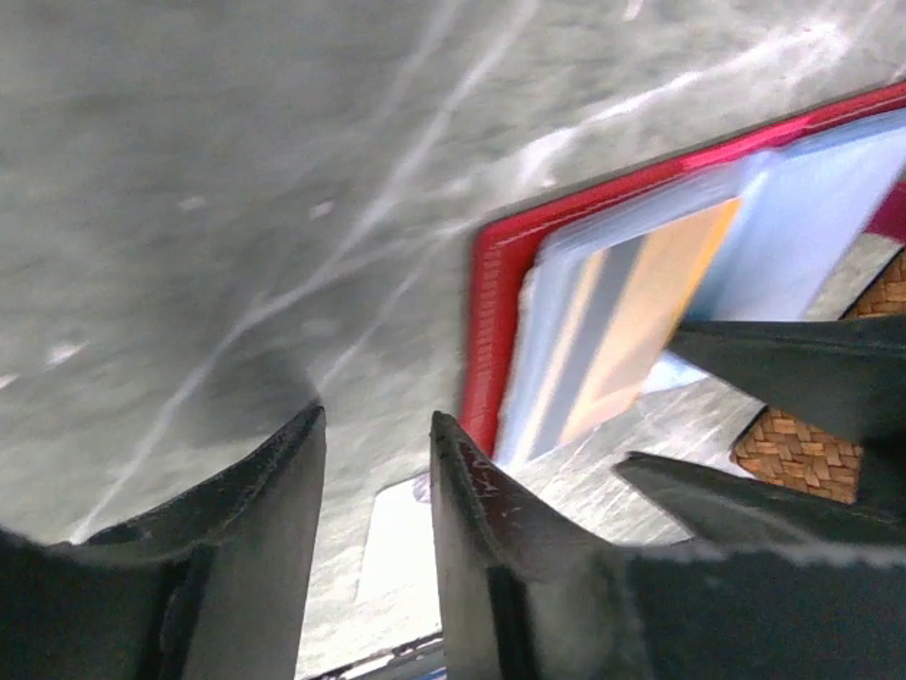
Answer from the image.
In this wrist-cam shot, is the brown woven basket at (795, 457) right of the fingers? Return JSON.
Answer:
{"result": true}
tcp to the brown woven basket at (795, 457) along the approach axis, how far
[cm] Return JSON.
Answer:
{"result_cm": 8.2}
